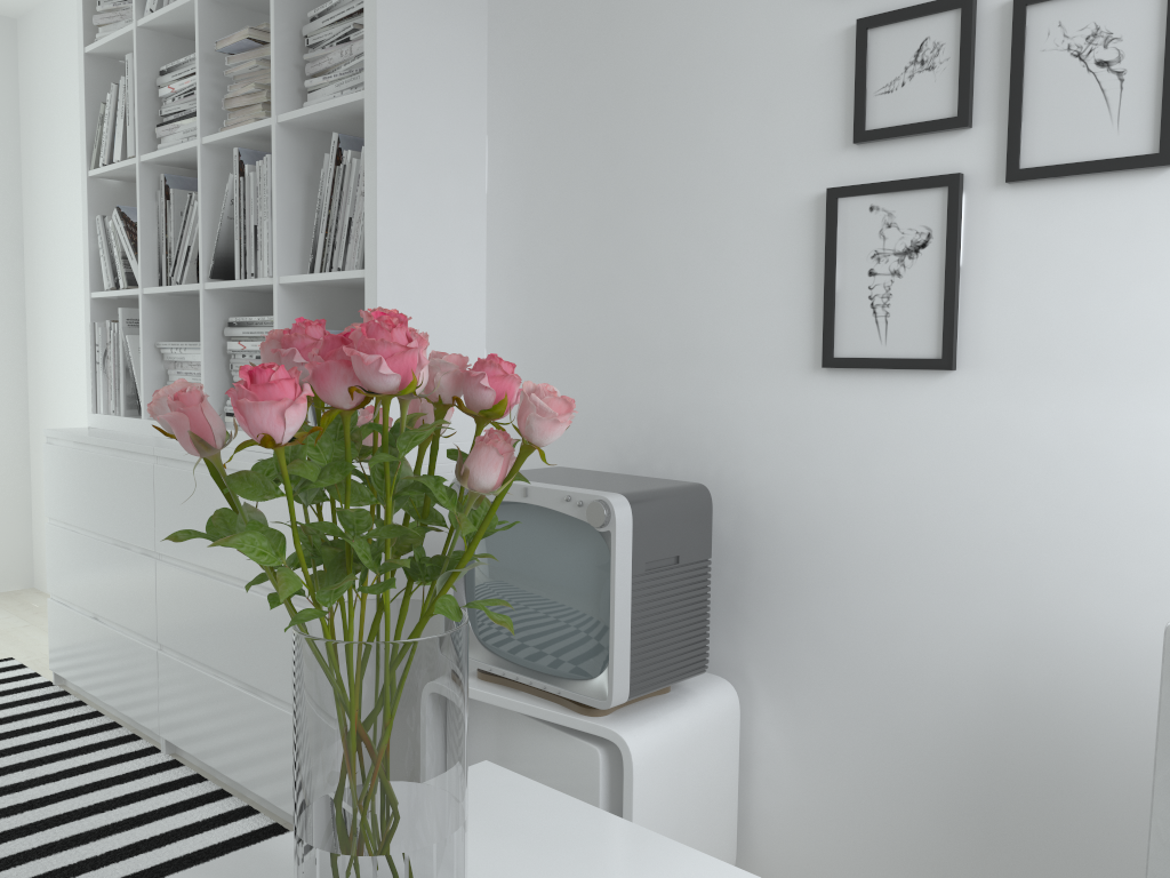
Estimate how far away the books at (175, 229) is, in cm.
299.8
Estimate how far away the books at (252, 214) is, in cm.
263.1
